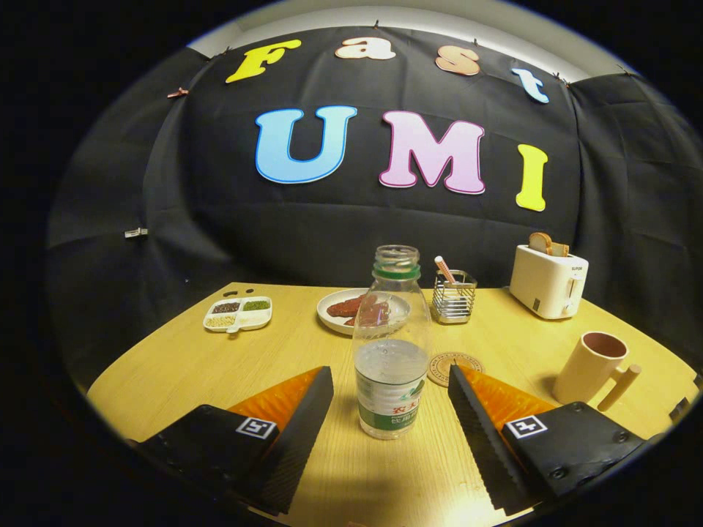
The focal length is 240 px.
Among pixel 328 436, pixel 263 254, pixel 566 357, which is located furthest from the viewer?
pixel 263 254

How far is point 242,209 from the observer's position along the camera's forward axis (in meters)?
0.67

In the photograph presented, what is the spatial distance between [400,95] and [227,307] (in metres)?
0.88

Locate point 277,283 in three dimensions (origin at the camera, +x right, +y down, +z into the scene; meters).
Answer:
(-0.237, 0.070, 0.741)

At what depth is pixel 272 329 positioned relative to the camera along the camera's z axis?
0.43 m

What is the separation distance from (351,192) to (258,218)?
0.29m

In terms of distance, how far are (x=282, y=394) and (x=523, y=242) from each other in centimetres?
93.6

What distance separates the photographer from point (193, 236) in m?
0.69

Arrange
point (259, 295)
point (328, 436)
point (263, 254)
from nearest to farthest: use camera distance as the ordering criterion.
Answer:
1. point (328, 436)
2. point (259, 295)
3. point (263, 254)

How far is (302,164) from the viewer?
64.1 cm

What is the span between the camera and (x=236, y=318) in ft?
1.40

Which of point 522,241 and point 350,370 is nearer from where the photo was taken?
point 350,370

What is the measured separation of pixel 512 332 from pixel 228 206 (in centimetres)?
84.5

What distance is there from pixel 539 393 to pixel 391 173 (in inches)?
27.35

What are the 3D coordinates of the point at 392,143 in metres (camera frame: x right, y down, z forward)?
(0.108, -0.422, 0.638)

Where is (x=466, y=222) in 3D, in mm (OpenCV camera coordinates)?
(363, -157, 695)

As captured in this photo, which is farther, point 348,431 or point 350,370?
point 350,370

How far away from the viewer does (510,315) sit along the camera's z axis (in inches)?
17.90

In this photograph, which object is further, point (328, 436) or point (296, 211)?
point (296, 211)

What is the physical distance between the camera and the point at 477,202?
0.69m

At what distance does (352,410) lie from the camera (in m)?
0.22

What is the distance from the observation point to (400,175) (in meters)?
0.66

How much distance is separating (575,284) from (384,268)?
1.699 ft
